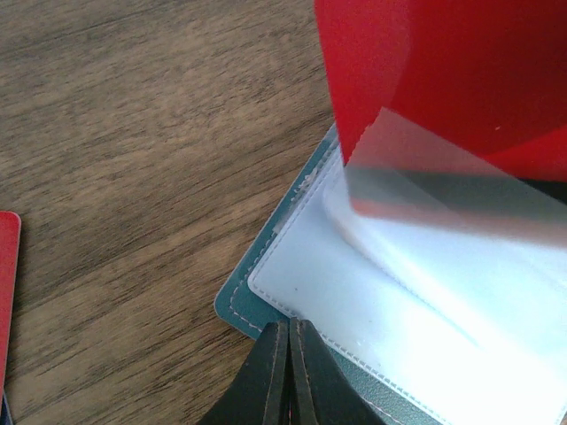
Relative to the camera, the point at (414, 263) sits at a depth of 0.09 meters.
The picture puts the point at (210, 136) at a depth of 0.10 meters.
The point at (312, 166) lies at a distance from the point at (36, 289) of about 0.08 meters.
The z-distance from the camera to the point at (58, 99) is 0.10 meters.
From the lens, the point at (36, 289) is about 0.09 meters away.
